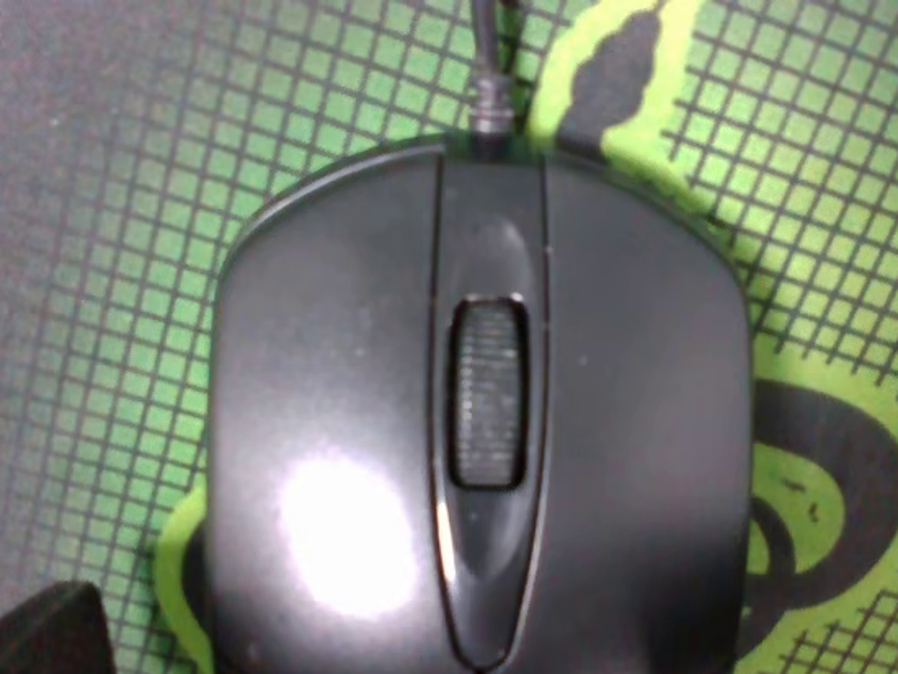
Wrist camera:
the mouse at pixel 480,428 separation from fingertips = 1.5 inches
